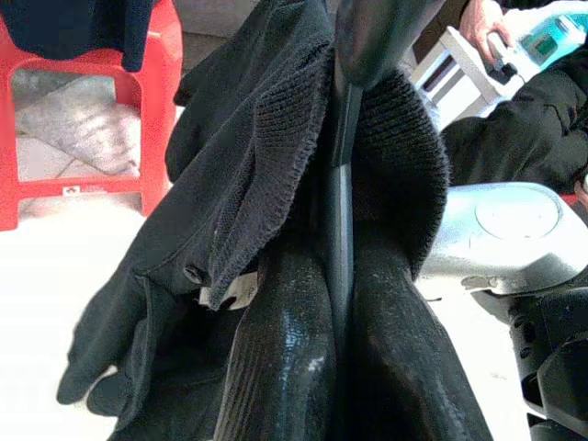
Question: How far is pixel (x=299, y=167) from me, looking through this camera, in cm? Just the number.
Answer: 6.8

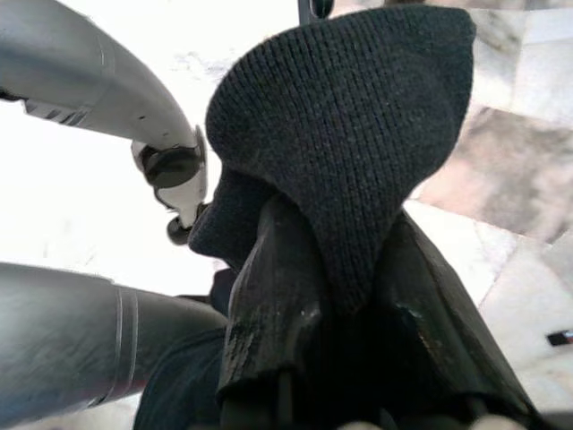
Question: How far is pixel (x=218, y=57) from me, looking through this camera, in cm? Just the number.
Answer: 97.3

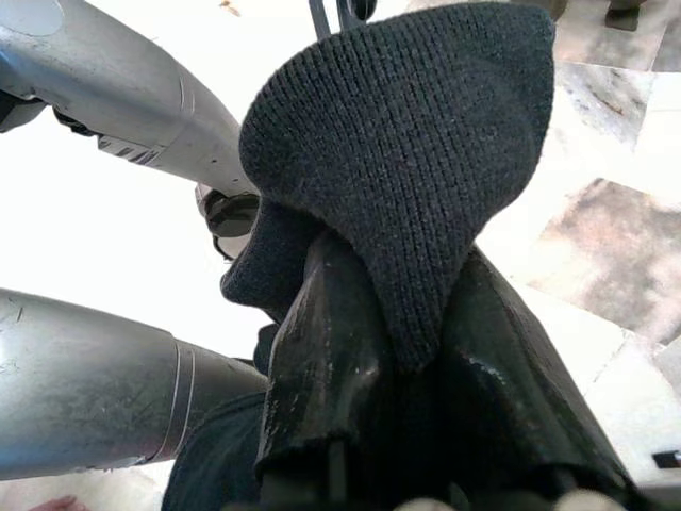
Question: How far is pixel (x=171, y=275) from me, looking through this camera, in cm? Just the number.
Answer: 87.3

